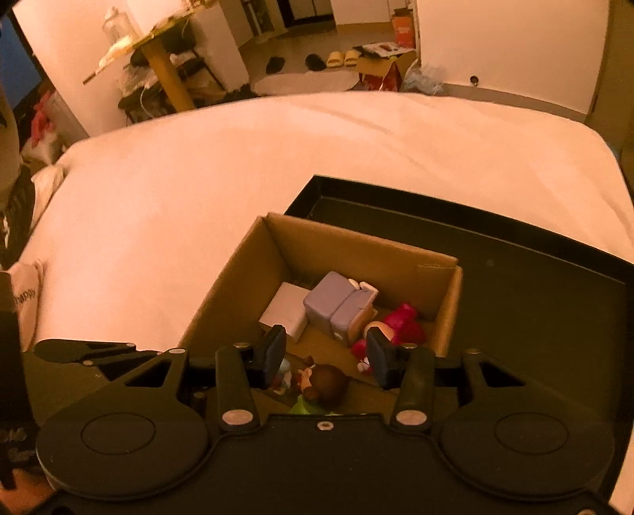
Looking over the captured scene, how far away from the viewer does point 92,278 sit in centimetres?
39.6

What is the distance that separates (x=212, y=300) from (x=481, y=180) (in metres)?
0.34

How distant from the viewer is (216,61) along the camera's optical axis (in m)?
1.39

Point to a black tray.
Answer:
(535, 297)

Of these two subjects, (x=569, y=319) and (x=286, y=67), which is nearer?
(x=569, y=319)

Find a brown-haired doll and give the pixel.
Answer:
(325,386)

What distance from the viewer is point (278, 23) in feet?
7.82

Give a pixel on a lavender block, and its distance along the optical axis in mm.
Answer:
(337, 305), 233 mm

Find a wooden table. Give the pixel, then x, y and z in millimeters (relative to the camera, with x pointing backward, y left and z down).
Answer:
(159, 60), at (-768, 610, -737)

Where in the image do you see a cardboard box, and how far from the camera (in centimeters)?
(246, 277), 23.5 centimeters

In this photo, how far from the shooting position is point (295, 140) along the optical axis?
0.46 meters

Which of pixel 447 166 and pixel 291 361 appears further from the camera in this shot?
pixel 447 166

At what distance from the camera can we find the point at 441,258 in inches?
7.18

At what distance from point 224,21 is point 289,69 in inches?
22.94

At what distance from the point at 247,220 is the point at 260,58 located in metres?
2.35

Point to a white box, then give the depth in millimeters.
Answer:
[285,313], 258 millimeters

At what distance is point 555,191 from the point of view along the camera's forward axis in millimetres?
296

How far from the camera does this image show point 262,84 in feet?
5.36

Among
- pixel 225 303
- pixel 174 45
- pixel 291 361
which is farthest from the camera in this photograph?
pixel 174 45

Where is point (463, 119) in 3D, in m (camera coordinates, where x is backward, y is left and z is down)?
(-0.405, -0.224, -0.231)

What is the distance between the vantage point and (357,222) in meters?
0.34

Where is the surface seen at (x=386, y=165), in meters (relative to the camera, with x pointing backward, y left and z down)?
(-0.385, -0.083, -0.130)

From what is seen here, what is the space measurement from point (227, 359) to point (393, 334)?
0.533 ft
